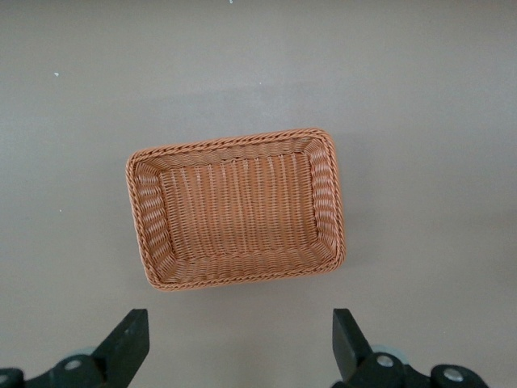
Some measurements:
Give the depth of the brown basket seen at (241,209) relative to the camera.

~56.8 cm

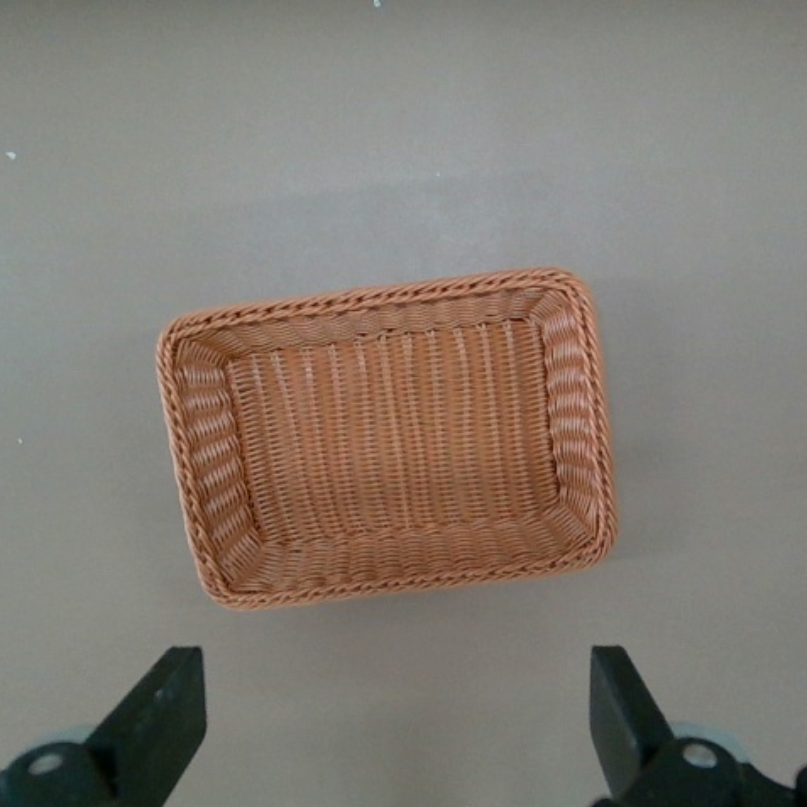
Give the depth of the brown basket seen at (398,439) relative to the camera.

~56.8 cm

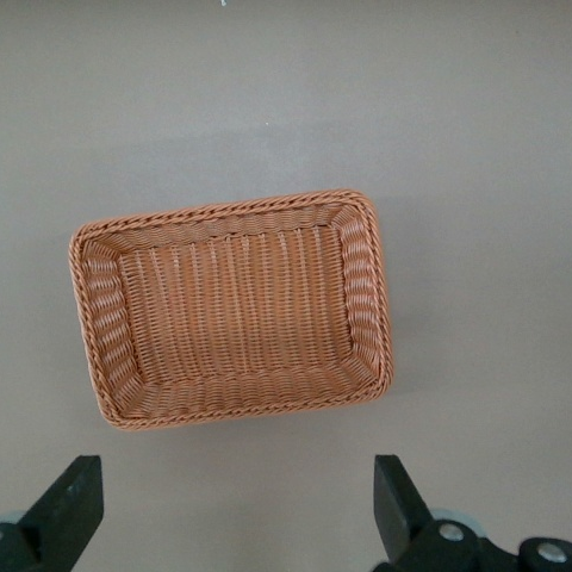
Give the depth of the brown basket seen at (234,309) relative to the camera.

~56.7 cm

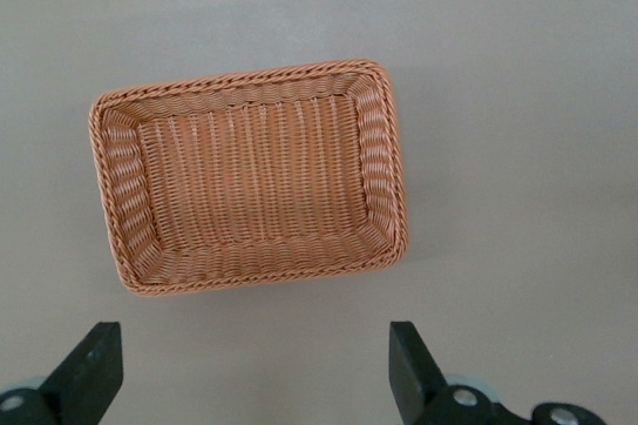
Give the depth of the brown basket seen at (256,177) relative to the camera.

~56.8 cm

